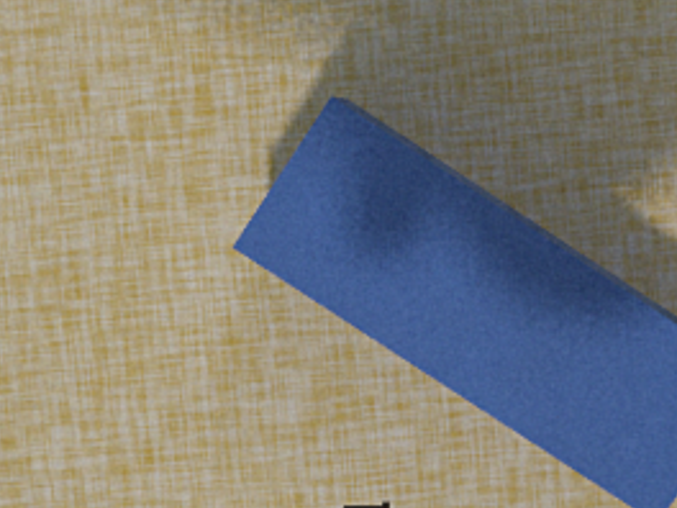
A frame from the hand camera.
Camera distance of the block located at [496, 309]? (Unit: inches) Roughly 11.2 inches
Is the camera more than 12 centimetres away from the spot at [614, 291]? Yes
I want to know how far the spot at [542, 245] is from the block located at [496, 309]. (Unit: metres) Roughly 0.019 metres
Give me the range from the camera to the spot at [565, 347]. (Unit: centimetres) Roughly 28.6 centimetres
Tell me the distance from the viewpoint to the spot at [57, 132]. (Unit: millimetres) Roughly 353 millimetres
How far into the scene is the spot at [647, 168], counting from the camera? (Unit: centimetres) Roughly 34.3 centimetres
